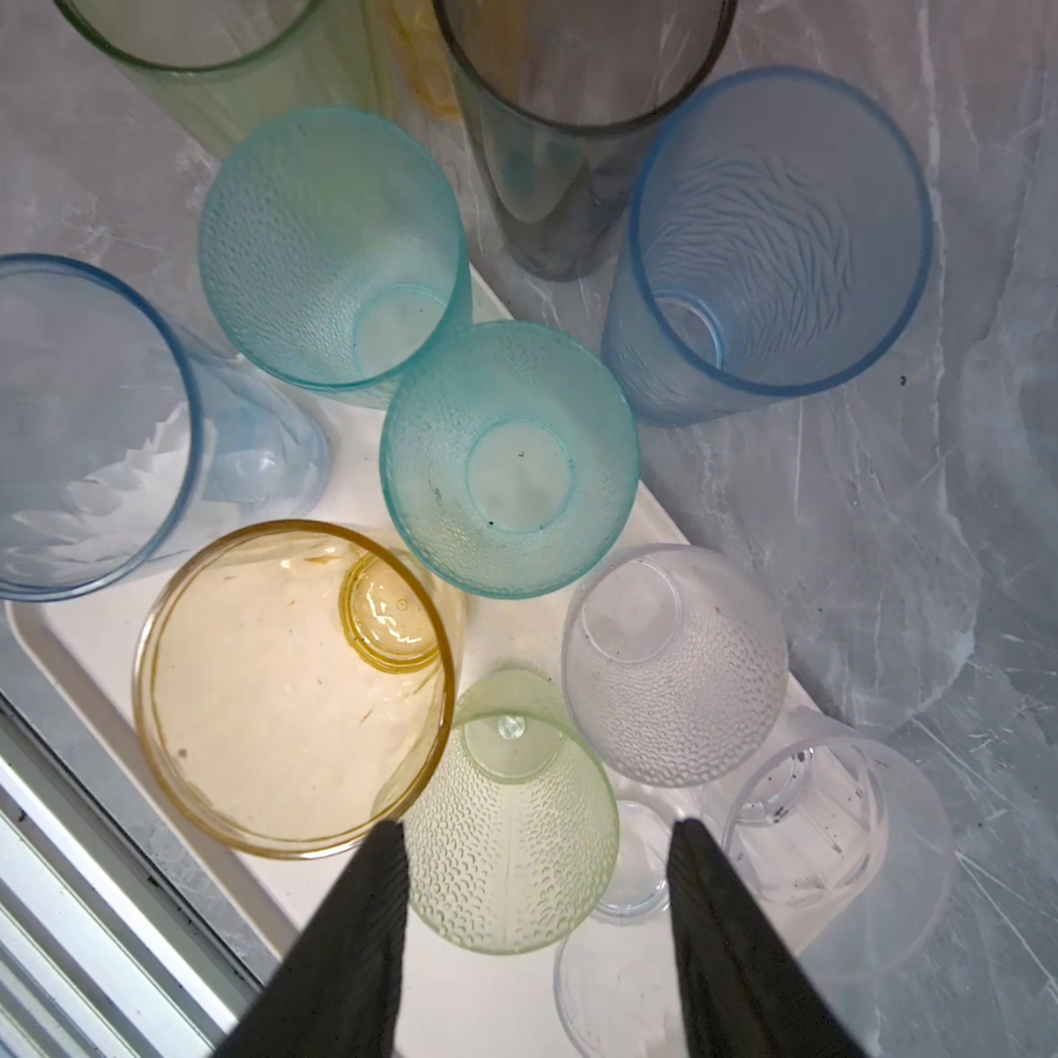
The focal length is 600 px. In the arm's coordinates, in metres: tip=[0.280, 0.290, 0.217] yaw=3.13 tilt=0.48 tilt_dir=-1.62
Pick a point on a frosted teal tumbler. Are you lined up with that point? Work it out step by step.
Frosted teal tumbler: pixel (306, 185)
Going straight down, the gripper lands at: (533, 623)
Gap right in the picture ~ -0.070 m
Gap up in the picture ~ 0.142 m
Picture right, in the arm's axes = (cos(yaw), sin(yaw)) = (cos(3.13), sin(3.13)) = (-1.000, 0.012)
Picture up, in the arm's axes = (-sin(yaw), cos(yaw)) = (-0.012, -1.000)
Move = gap right * picture right + gap up * picture up = -0.070 * (-1.000, 0.012) + 0.142 * (-0.012, -1.000) = (0.068, -0.143) m
New position = tip + move = (0.280, 0.290) + (0.068, -0.143) = (0.348, 0.147) m
Length of the move = sqrt(0.068**2 + (-0.143)**2) = 0.158 m
Lined up (within 0.02 m)? 0.158 >= 0.02, so no
